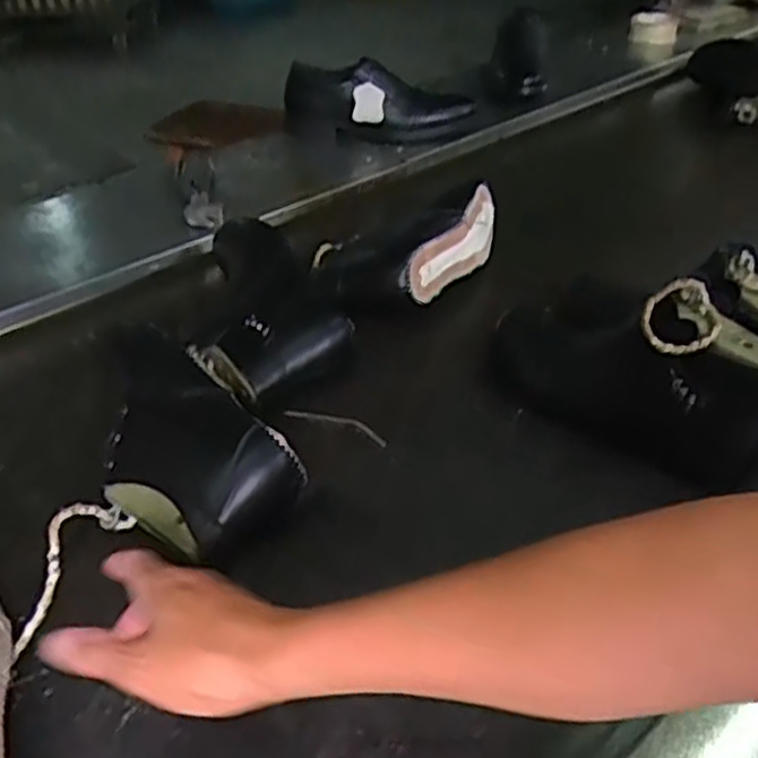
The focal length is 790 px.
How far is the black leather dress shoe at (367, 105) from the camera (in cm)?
110.9
